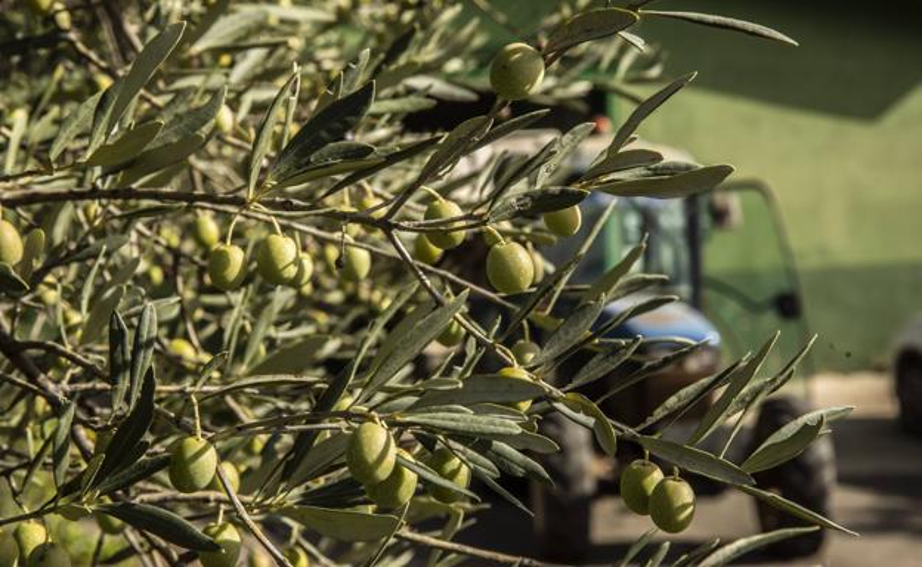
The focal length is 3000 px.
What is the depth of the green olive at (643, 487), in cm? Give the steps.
Opposite edges: (648, 460), (628, 509)
Physical span ≈ 2.2 cm
Apparent span = √((648 − 628)² + (509 − 460)²) = 53 px
Distance = focal length × physical span ÷ apparent span = 3000 × 2.2 ÷ 53 = 124.5 cm
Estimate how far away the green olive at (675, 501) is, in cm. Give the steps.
Opposite edges: (671, 476), (671, 534)
Physical span ≈ 2.3 cm
Apparent span = 534 − 476 = 58 px
Distance = focal length × physical span ÷ apparent span = 3000 × 2.3 ÷ 58 = 119.0 cm
